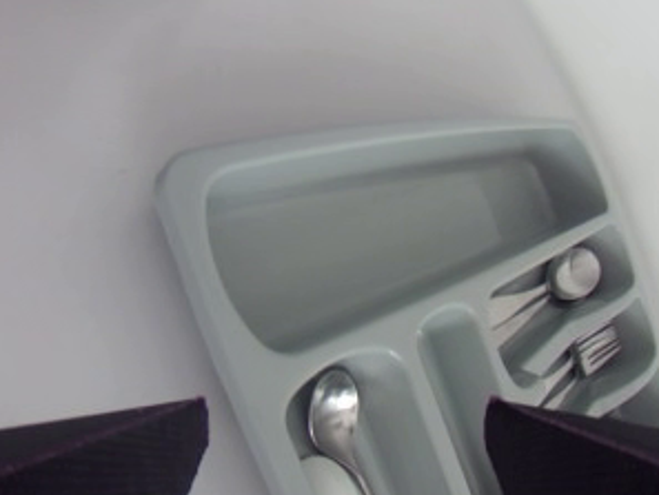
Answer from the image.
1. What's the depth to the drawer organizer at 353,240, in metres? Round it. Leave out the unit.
0.26
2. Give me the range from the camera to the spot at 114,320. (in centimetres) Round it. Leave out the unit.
17
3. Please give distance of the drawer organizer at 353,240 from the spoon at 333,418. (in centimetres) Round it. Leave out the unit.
9
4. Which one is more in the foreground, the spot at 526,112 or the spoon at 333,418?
spoon at 333,418
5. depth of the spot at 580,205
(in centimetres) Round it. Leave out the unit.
39
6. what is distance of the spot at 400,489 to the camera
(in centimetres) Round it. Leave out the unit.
21
